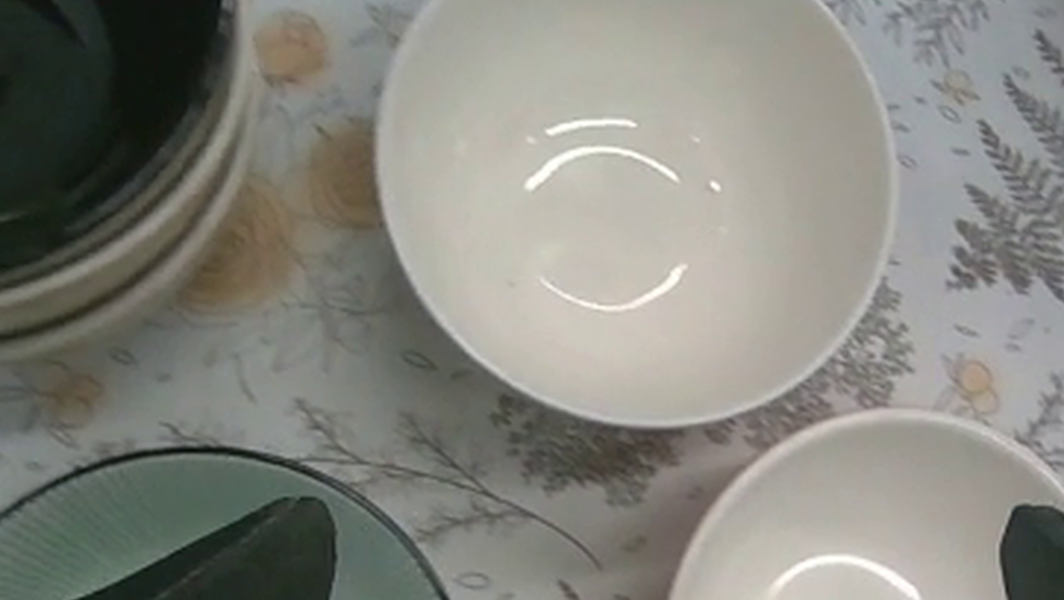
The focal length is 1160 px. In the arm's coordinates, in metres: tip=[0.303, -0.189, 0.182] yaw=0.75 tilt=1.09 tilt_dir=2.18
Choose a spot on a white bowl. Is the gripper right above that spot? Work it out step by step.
White bowl: at (636, 160)
Where the gripper would land: (522, 574)
Offset right in the picture: about 0.024 m
Offset up in the picture: about 0.106 m
Picture right, in the arm's axes = (cos(yaw), sin(yaw)) = (cos(0.75), sin(0.75)) = (0.732, 0.682)
Picture up, in the arm's axes = (-sin(yaw), cos(yaw)) = (-0.682, 0.732)
Move = offset right * picture right + offset up * picture up = 0.024 * (0.732, 0.682) + 0.106 * (-0.682, 0.732) = (-0.055, 0.094) m
Target = tip + move = (0.303, -0.189) + (-0.055, 0.094) = (0.248, -0.095) m
Distance to move = sqrt((-0.055)^2 + 0.094^2) = 0.109 m
Lined up (within 0.02 m)? 0.109 >= 0.02, so no
